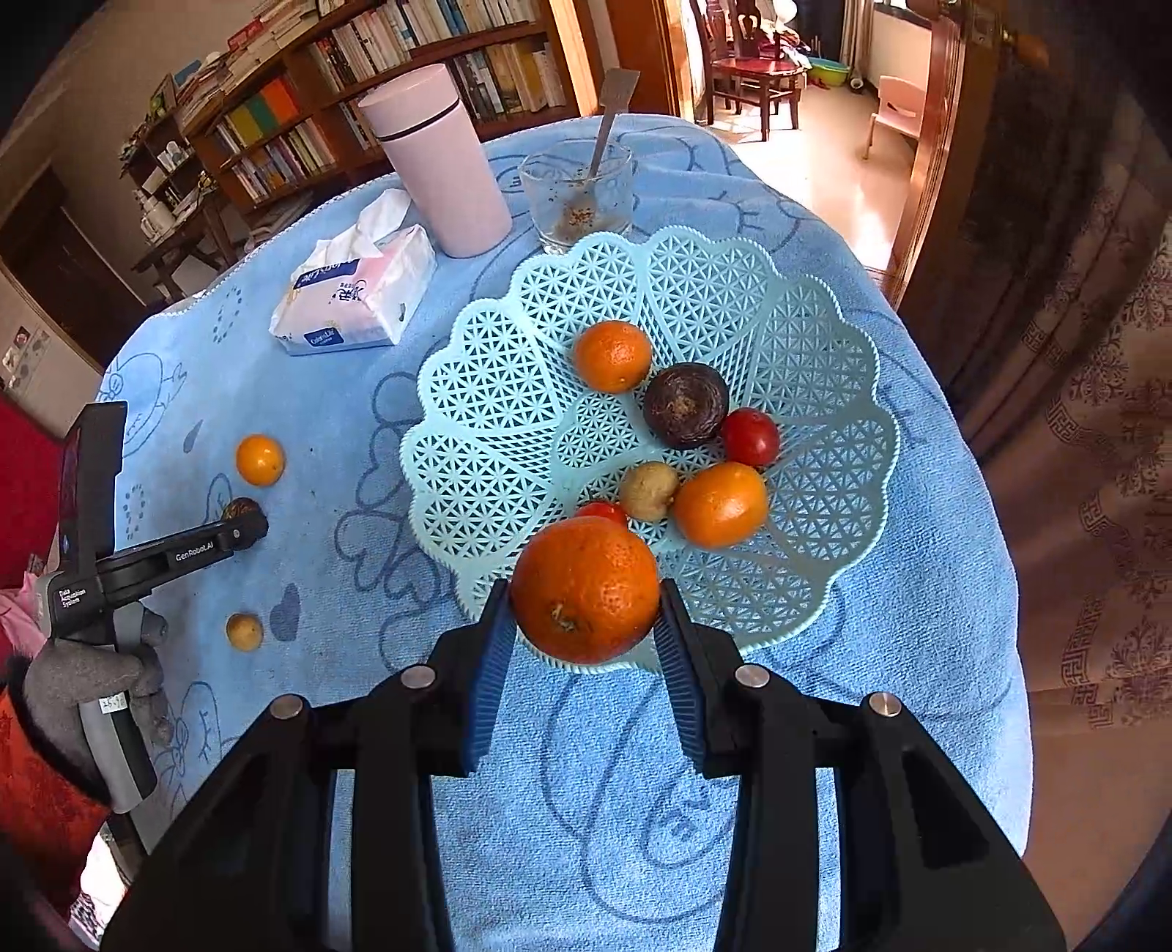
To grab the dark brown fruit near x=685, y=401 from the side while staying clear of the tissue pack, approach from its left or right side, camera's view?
Right.
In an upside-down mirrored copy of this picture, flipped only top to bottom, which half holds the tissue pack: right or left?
Left.
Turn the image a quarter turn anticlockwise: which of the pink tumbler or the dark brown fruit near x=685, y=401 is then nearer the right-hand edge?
The dark brown fruit.
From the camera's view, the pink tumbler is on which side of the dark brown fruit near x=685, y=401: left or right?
Left.
